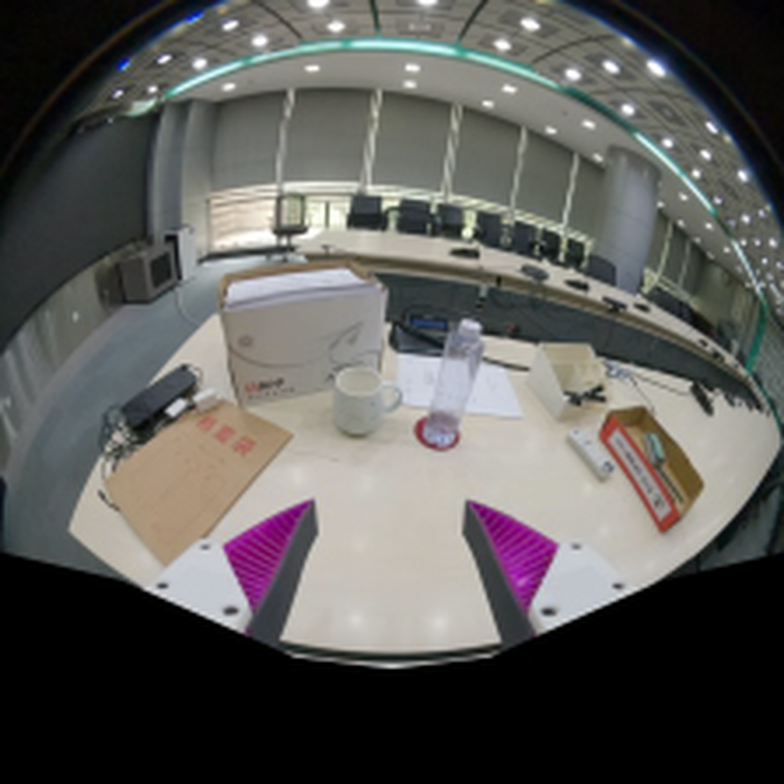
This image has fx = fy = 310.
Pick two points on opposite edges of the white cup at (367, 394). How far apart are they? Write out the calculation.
True span ≈ 11.5 cm
Edges: (367, 369), (367, 432)
Span in the image = 432 − 369 = 63 px
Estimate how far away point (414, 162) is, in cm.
400.6
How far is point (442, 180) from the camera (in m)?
4.253
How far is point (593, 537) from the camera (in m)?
0.412
